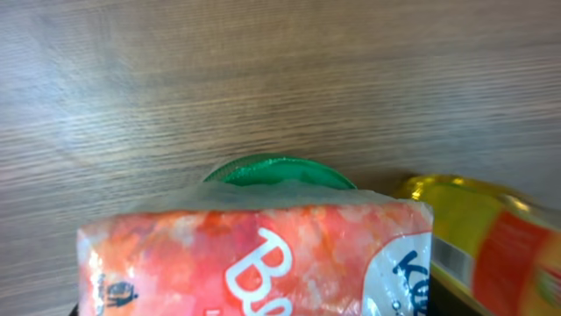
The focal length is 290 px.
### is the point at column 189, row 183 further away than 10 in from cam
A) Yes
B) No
B

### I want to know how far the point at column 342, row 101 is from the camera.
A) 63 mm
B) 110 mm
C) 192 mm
C

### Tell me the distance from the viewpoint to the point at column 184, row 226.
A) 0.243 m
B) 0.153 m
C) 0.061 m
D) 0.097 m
C

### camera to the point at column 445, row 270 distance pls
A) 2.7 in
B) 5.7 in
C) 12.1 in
B

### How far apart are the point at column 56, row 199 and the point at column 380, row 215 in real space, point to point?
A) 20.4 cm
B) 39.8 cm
A

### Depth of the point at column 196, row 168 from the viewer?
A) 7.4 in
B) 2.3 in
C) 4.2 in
A

